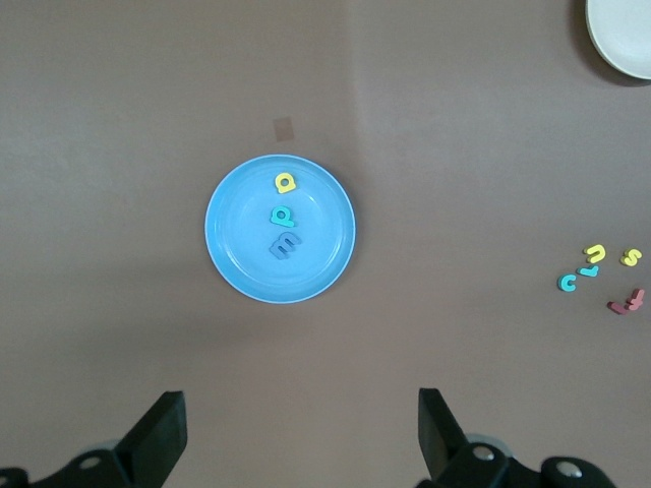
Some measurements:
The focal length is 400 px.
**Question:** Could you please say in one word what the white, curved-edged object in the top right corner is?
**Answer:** Plate

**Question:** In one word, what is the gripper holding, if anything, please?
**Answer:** Nothing

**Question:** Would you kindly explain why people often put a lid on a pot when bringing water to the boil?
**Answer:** A lid traps heat and steam, so the water boils faster and uses less energy.

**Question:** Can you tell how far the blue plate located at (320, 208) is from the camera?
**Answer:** About 0.533 m

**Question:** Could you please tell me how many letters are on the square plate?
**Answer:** The plate is round, not square.

